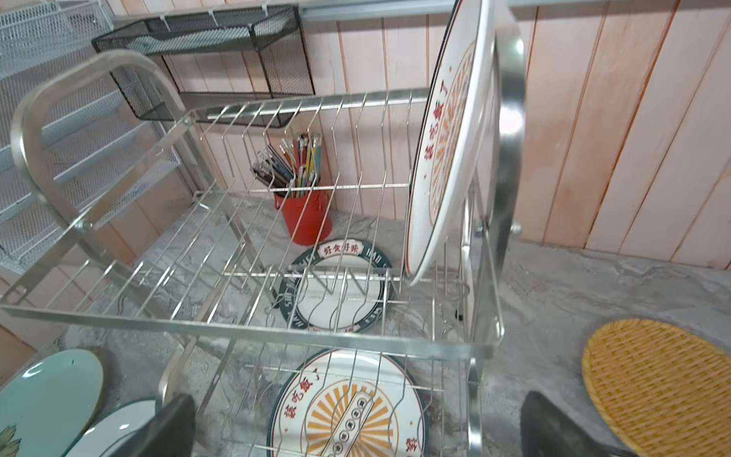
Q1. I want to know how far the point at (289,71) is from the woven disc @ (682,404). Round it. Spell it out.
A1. seventy-one centimetres

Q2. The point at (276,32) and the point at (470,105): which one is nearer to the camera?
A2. the point at (470,105)

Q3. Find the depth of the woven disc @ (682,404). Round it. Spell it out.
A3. forty centimetres

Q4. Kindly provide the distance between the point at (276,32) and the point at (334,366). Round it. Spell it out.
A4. forty-five centimetres

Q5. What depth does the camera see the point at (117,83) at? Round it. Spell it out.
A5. fifty-six centimetres

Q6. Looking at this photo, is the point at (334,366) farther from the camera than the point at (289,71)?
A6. no

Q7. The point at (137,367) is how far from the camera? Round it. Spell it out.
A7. fifty-four centimetres

